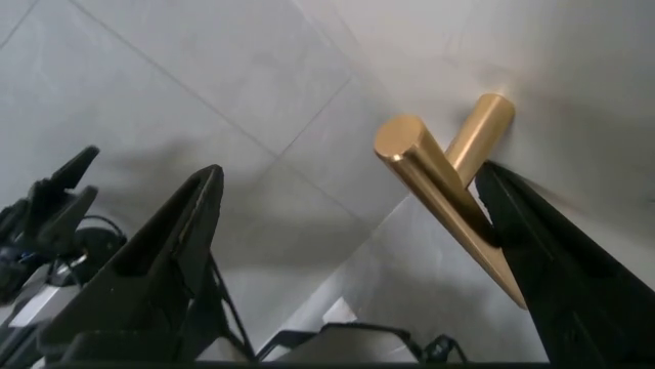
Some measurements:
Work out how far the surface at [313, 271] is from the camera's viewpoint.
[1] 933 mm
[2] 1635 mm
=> [1] 933 mm
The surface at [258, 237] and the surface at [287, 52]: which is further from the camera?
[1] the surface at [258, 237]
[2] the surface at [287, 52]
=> [1] the surface at [258, 237]
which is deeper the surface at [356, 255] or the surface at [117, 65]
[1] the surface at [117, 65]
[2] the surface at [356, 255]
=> [2] the surface at [356, 255]
